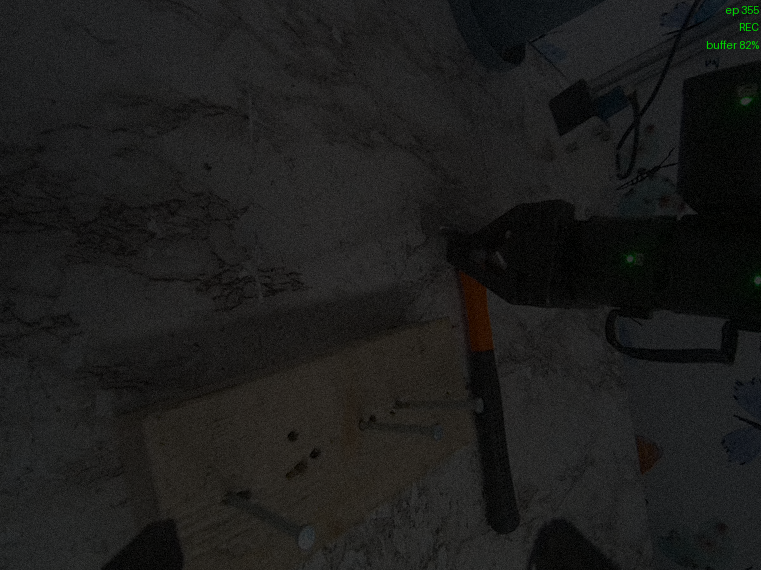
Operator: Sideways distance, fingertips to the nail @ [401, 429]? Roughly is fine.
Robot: 1 inch right.
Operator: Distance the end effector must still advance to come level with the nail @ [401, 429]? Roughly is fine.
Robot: Roughly 4 inches.
